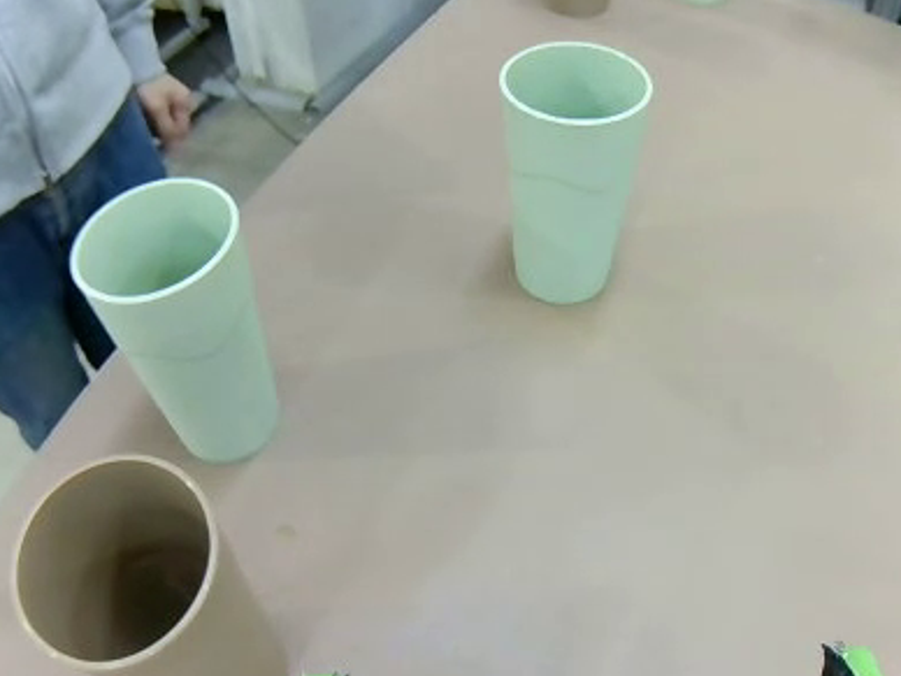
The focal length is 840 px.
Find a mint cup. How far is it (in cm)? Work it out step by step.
Location: (574, 94)
Edge pixels: (509, 173), (635, 173)
Size in the image = 635 − 509 = 126 px
Real size ≈ 7.4 cm
Depth = focal length × real size / size in the image = 840 × 7.4 / 126 = 49.3 cm
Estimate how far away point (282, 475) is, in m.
0.49
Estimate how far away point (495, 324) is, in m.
0.56
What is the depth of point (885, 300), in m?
0.58
